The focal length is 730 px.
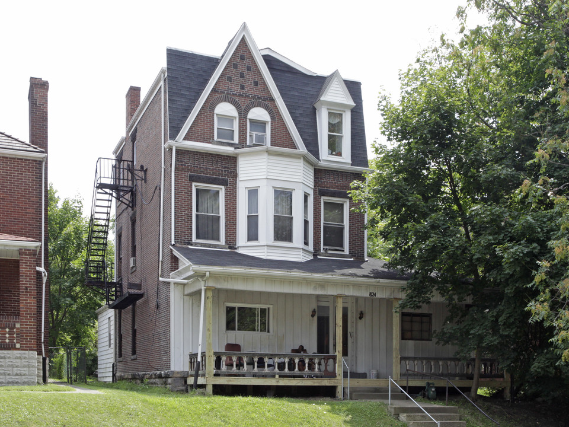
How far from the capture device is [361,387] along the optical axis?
21.4 m

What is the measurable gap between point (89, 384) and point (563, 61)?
2024cm

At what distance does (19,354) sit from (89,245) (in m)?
8.76

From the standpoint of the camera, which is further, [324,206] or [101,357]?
[101,357]

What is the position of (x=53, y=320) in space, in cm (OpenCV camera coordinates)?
(-1348, 624, 4239)

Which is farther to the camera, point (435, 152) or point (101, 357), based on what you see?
point (101, 357)

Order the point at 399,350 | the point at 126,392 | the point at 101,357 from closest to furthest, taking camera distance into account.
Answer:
1. the point at 126,392
2. the point at 399,350
3. the point at 101,357

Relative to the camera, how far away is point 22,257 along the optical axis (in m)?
19.6

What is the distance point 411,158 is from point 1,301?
12783mm

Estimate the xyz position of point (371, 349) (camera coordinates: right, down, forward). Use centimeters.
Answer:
(290, 451, 2406)

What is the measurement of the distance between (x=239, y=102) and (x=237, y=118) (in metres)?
0.59

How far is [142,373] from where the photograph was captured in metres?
24.4

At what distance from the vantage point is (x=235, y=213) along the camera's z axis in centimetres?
2366

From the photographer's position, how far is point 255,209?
77.5ft

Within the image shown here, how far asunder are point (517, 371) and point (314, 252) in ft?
25.8

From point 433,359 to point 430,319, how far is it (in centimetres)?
241

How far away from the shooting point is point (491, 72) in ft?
75.3

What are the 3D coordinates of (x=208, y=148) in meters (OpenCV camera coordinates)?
(-2.46, -2.10, 23.47)

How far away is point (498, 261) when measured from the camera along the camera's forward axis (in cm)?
1923

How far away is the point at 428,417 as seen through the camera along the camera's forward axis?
18.0 m

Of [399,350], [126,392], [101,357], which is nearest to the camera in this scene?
[126,392]

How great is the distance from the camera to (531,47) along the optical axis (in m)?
19.7

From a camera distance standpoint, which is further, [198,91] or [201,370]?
[198,91]
